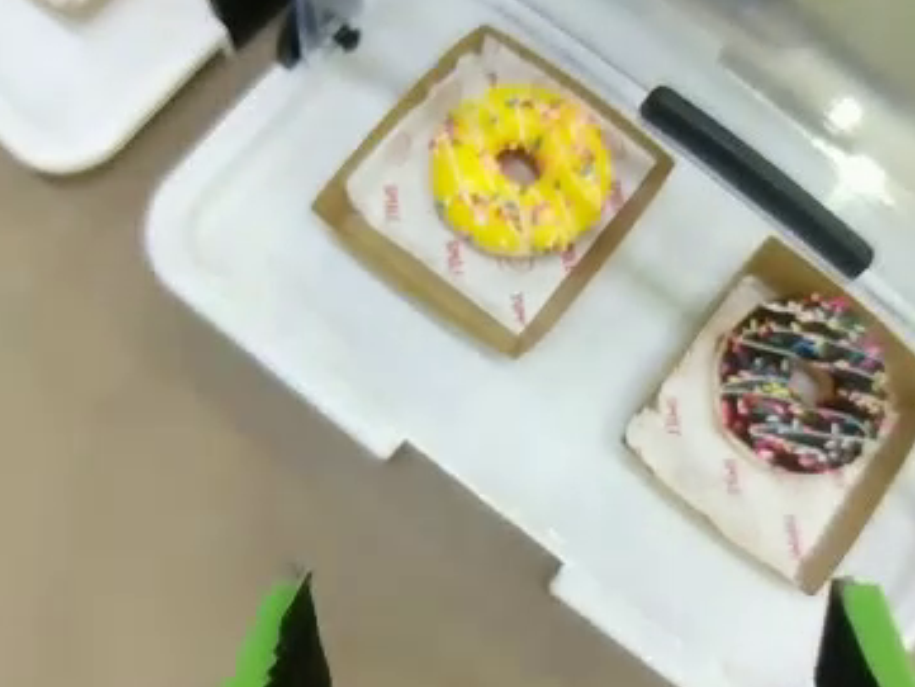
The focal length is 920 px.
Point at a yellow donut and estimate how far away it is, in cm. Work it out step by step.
Position in the image: (515, 130)
Opposite edges: (432, 171), (609, 171)
Apparent size = 609 - 432 = 177 px
Real size ~ 9.2 cm
Distance from the camera = focal length * real size / apparent size = 920 * 9.2 / 177 = 47.8 cm
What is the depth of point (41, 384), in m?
0.440
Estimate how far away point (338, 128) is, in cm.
47.2
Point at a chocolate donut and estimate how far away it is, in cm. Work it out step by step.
Position in the image: (804, 391)
Opposite edges: (791, 300), (813, 473)
Apparent size = sqrt((813 - 791)**2 + (473 - 300)**2) = 174 px
Real size ~ 9.0 cm
Distance from the camera = focal length * real size / apparent size = 920 * 9.0 / 174 = 47.6 cm
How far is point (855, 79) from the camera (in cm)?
49.6
